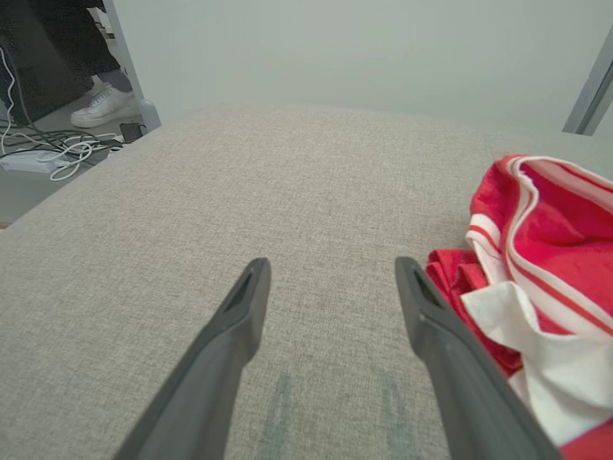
please estimate depth for the surface at (357, 395) -> roughly 5.3 inches
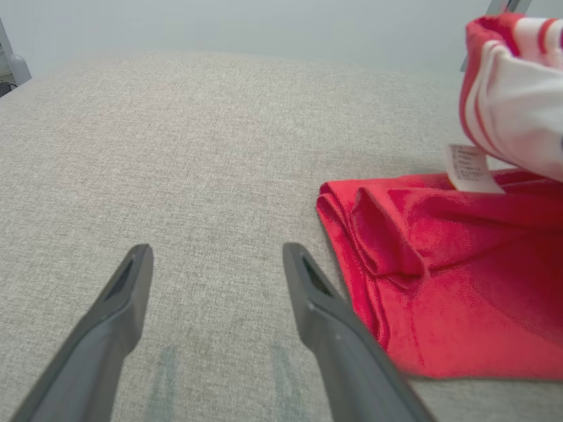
please estimate depth for the small white label at (469, 168) -> roughly 6.9 inches
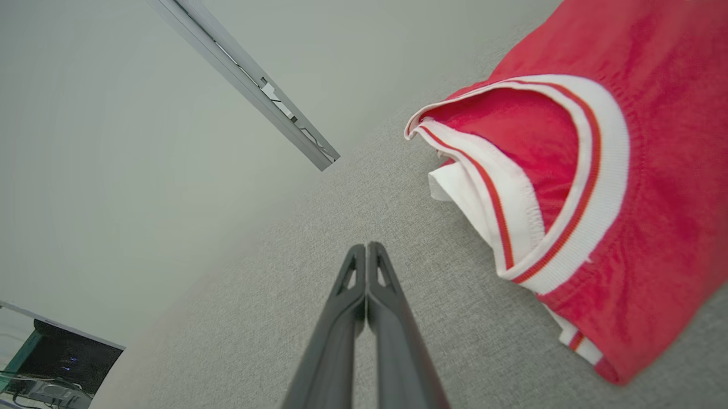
please estimate depth for the garment at (654, 170) -> roughly 4.2 inches
